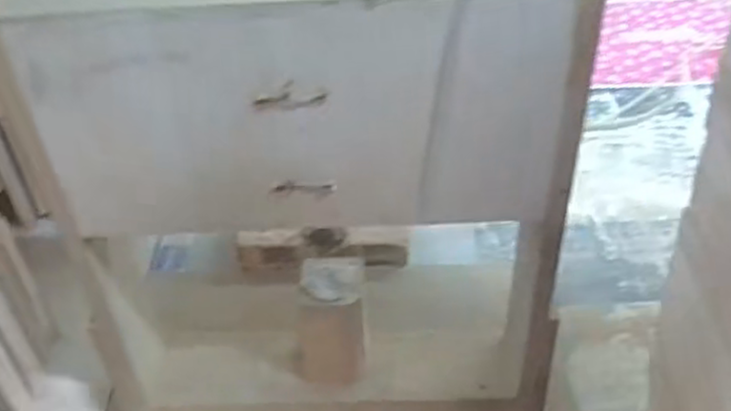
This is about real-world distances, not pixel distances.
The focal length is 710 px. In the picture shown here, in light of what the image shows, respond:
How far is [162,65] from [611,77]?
2.927ft

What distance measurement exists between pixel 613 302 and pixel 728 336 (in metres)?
0.339

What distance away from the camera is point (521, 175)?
50.4 centimetres

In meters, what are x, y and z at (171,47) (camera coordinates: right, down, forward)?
(-0.119, -0.097, 0.435)

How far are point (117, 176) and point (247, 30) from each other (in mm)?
152

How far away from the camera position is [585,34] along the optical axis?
44.0 centimetres

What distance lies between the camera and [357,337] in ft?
2.162

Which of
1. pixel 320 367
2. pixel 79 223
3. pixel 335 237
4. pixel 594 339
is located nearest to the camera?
pixel 79 223

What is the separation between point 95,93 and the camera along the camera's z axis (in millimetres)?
455

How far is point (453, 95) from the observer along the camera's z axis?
0.466m

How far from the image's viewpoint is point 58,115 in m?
0.464

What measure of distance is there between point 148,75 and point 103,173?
0.090m

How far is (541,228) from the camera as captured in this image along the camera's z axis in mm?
542

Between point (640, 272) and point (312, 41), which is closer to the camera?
point (312, 41)

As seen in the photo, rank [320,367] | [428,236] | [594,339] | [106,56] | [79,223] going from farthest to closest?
[428,236] → [594,339] → [320,367] → [79,223] → [106,56]

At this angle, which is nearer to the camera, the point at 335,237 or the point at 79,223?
the point at 79,223

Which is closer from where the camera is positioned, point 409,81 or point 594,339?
point 409,81

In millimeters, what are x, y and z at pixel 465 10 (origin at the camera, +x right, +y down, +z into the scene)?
(59, -115, 427)

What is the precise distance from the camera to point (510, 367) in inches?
26.57

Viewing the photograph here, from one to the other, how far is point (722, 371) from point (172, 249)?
0.637 m

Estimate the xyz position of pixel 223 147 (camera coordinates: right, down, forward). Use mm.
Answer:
(-97, -40, 485)

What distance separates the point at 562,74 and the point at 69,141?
1.079ft

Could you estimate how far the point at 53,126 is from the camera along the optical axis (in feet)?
1.545
